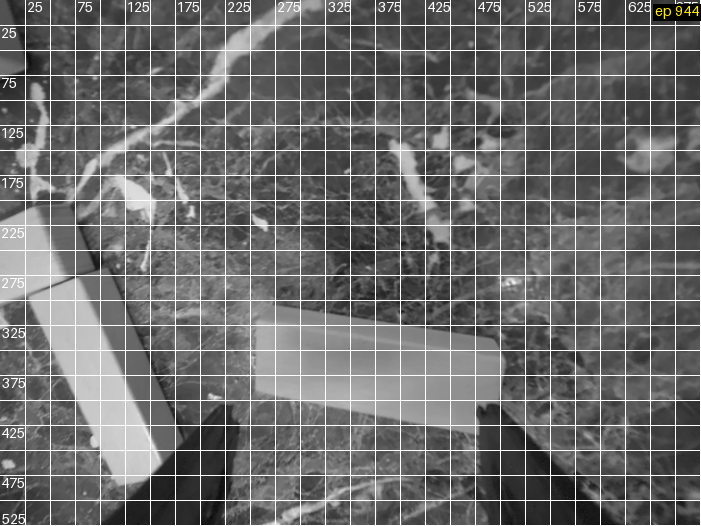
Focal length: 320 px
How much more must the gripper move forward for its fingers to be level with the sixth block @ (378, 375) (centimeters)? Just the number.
2.1
